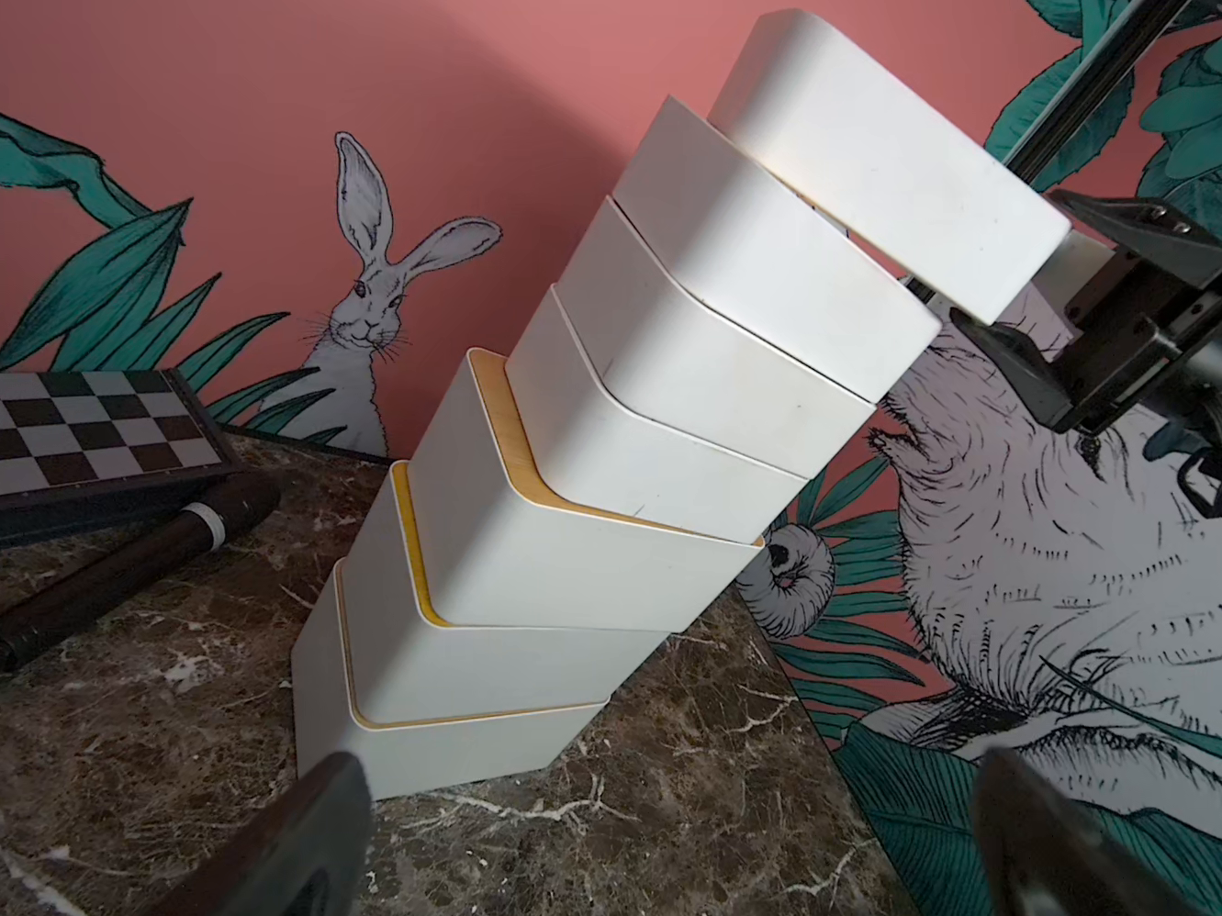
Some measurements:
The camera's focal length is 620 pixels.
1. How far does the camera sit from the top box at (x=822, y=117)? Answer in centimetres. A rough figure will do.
26 centimetres.
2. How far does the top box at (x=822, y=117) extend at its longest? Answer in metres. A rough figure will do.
0.18 metres.
